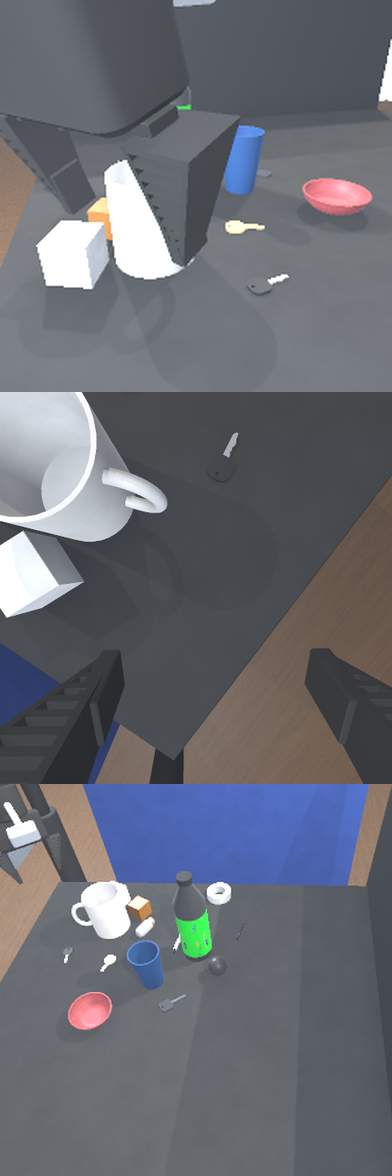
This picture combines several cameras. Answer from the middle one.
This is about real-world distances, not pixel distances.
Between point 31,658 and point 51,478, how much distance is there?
0.564 feet

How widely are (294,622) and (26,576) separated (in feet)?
3.65

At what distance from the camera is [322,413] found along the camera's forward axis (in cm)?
23.5

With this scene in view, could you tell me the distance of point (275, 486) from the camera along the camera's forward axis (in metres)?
0.24

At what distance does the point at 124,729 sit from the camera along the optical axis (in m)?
1.15

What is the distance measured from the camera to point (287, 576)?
24.6cm

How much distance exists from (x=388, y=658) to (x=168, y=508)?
1351 millimetres

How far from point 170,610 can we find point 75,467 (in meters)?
0.16

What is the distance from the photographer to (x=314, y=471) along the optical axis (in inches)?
9.41

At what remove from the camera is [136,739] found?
1155mm

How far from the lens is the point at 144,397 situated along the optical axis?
228 mm

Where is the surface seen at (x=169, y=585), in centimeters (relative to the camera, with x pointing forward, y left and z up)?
(24.3, 2.6, 0.2)

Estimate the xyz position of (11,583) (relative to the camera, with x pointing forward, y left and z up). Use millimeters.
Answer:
(190, 141, 3)

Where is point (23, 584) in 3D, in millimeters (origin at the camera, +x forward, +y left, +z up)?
(191, 131, 3)

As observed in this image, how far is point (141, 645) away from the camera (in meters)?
0.25

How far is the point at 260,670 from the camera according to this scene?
3.772ft
